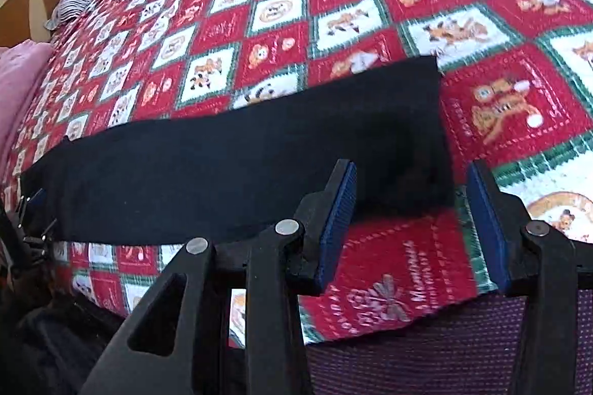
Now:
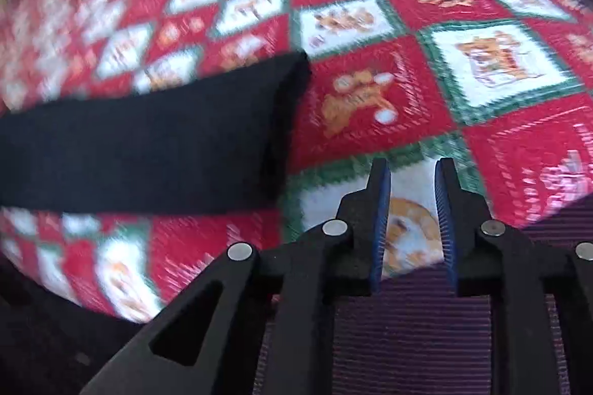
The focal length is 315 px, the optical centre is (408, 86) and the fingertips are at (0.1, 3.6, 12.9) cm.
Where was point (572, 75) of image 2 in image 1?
out of view
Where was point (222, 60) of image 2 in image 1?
[334, 77]
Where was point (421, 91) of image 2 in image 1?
[558, 95]
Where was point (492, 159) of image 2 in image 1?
out of view
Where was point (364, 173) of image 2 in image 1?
[530, 173]
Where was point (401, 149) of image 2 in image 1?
[557, 149]
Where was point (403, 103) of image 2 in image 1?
[547, 108]
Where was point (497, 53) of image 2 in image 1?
out of view
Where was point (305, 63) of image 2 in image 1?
[438, 75]
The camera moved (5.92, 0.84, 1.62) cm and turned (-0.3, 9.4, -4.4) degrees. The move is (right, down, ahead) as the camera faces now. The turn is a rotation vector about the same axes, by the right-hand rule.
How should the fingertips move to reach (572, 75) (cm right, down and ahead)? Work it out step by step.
In image 1: out of view, so can't triangulate
Depth ≈ 20.8 cm
Right of the camera ≈ 12.0 cm
Down from the camera ≈ -0.8 cm
From the fingertips = (right, down, depth) - fingertips = (12.0, -0.8, 20.8) - (0.1, 3.6, 12.9) = (11.9, -4.4, 7.9) cm
Would closing now pinch that exact spot? no
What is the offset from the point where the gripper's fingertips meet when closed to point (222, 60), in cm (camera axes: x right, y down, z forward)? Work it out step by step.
In image 1: (334, 77)
Lens distortion: too large to triangulate
Depth ≈ 25.0 cm
Right of the camera ≈ -17.1 cm
Down from the camera ≈ -2.4 cm
From the fingertips = (right, down, depth) - fingertips = (-17.1, -2.4, 25.0) - (0.1, 3.6, 12.9) = (-17.2, -6.0, 12.1) cm
Would closing now pinch that exact spot? no
